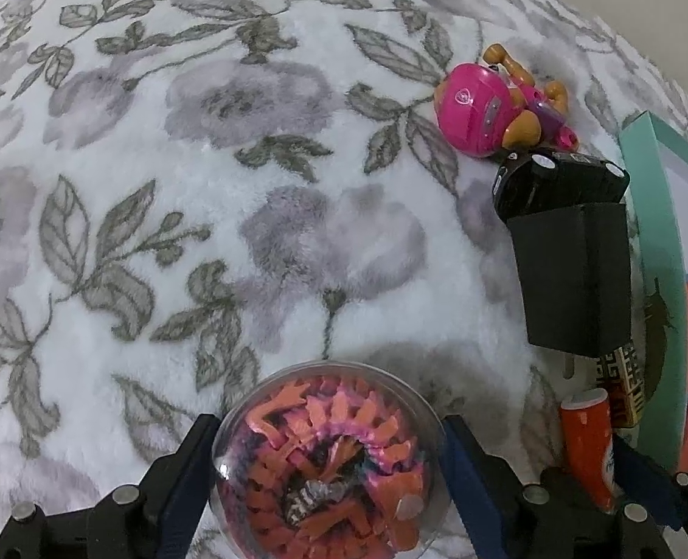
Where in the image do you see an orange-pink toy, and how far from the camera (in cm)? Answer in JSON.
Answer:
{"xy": [329, 479], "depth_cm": 8.6}

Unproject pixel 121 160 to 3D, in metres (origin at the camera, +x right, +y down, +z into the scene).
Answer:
(-0.090, -0.052, 0.130)

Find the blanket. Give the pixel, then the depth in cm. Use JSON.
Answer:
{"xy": [86, 211], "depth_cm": 12.2}

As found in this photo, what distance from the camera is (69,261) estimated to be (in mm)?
116

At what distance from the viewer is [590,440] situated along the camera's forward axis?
11.0 cm

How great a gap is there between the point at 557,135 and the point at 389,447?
0.153m

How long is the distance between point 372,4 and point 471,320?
18.1cm

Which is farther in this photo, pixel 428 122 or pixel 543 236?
pixel 428 122

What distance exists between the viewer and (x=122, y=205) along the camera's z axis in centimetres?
12.5

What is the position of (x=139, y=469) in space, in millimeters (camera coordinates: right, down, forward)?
(-70, 64, 102)

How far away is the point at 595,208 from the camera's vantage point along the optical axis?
3.85 inches

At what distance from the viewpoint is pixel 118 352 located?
11.2 centimetres

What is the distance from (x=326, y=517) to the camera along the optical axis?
0.270ft

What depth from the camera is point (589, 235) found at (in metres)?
0.098

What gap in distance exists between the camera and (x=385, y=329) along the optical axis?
0.127 metres

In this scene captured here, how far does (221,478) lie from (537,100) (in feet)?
0.603

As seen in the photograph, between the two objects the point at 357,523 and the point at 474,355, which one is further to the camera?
the point at 474,355

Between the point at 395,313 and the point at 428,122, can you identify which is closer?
the point at 395,313

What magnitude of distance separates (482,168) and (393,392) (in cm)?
10.5
